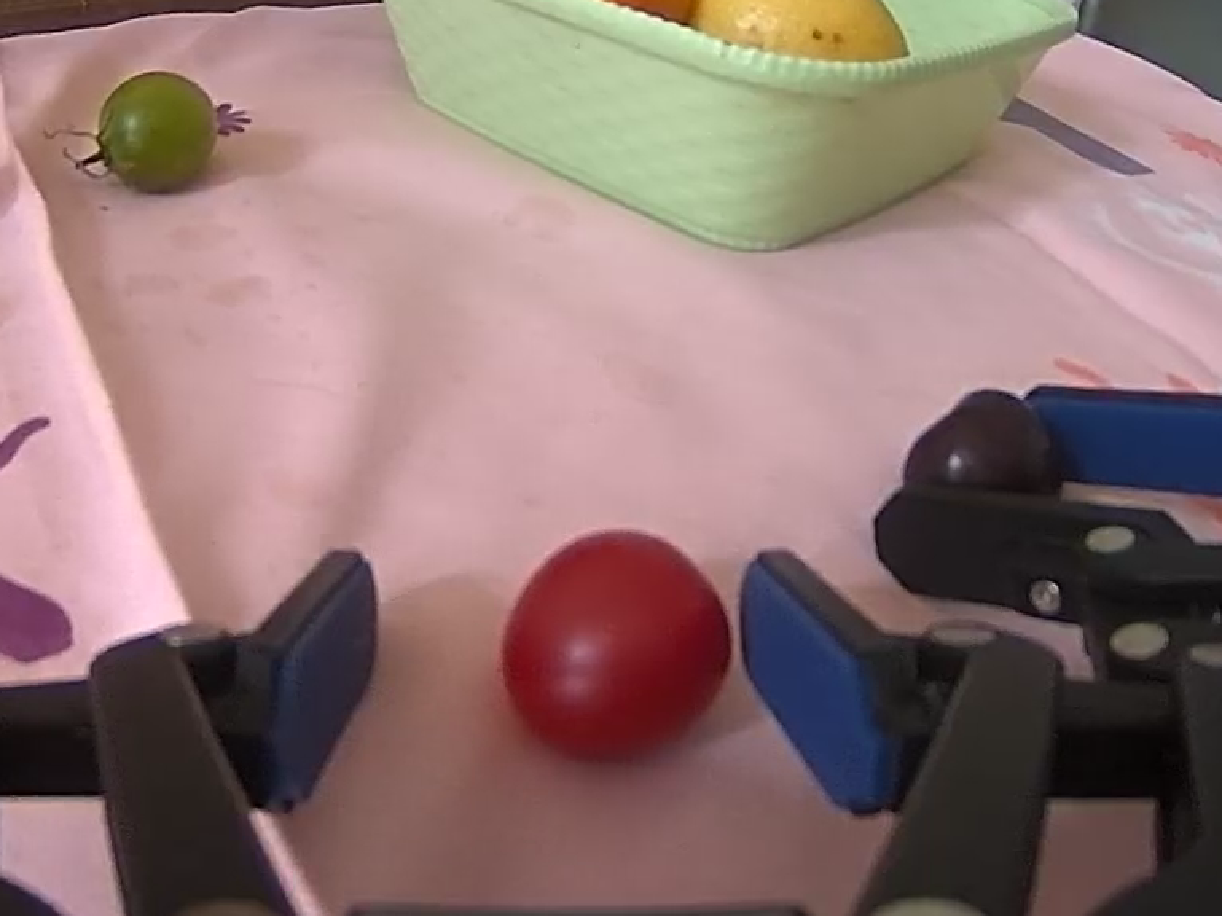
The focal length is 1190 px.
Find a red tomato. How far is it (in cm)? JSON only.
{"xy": [617, 644], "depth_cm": 14.4}
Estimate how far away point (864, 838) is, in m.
0.15
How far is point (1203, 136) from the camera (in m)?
0.42
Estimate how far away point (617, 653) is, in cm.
14.4
